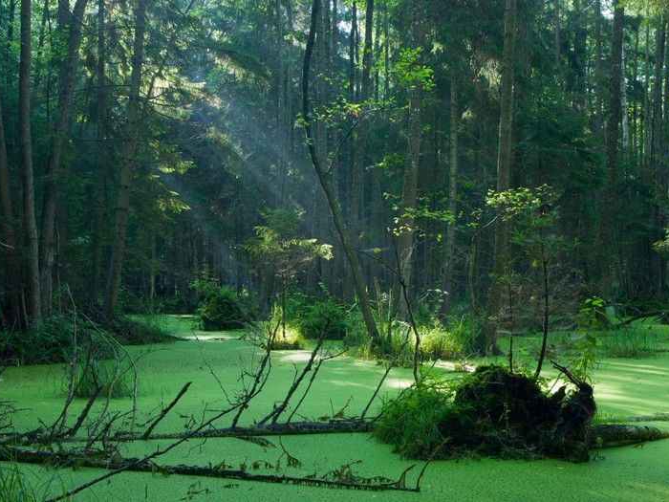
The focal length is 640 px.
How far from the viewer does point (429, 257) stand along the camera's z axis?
20704mm

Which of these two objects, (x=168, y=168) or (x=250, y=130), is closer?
(x=168, y=168)

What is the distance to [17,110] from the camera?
10.3 m

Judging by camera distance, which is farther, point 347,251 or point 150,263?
point 150,263

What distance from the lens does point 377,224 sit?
19.9 m

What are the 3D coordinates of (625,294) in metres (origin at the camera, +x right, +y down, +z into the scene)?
(9.29, 1.40, 20.65)

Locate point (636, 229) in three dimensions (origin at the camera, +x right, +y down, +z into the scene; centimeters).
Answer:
(996, -72, 2131)

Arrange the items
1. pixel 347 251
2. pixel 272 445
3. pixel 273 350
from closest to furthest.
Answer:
pixel 272 445 < pixel 347 251 < pixel 273 350

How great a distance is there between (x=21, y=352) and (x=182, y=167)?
6.30 metres

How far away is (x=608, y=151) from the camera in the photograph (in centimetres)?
1391

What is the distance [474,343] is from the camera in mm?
8758

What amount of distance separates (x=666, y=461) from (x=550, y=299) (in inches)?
109

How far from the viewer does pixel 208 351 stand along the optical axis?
9.43m

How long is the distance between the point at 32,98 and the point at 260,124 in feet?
49.7

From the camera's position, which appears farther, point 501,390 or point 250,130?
point 250,130

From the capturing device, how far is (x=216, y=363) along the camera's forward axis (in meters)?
7.94

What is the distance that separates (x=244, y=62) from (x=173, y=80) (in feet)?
4.74

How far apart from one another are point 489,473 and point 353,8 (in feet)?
81.7

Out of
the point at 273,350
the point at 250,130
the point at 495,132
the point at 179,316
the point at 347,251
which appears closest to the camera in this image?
the point at 347,251

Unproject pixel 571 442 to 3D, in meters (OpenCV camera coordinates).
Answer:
(1.26, 1.01, 3.42)

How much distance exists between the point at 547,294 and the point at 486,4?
38.6 feet

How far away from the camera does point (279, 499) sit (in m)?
2.76

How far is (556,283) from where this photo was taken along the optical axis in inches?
266
